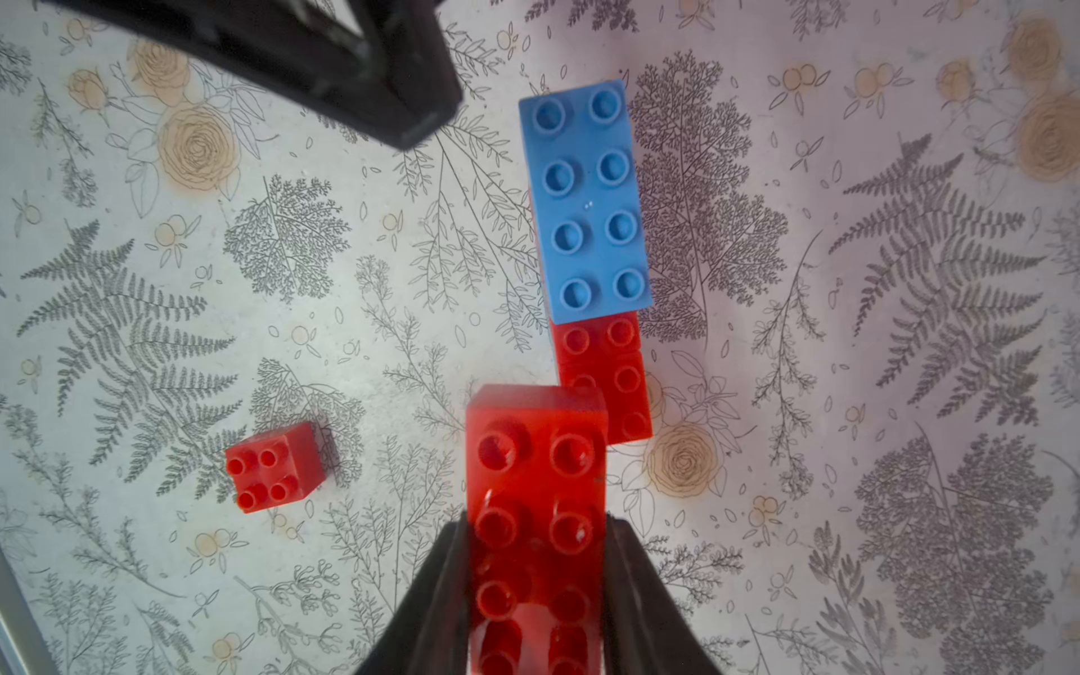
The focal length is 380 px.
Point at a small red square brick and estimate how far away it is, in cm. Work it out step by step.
Position in the image: (274, 467)
Edges: (266, 434), (286, 504)
Size in the image = √((286 − 266)² + (504 − 434)²) = 73 px
Actual size ≈ 3.2 cm
Depth = focal length × actual size / size in the image = 380 × 3.2 / 73 = 16.7 cm
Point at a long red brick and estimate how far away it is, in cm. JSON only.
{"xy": [538, 456], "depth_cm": 7.9}
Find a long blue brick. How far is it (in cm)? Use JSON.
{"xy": [586, 198], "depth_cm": 11.2}
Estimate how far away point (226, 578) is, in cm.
20.6
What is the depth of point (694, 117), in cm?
18.5
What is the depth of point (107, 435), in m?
0.198
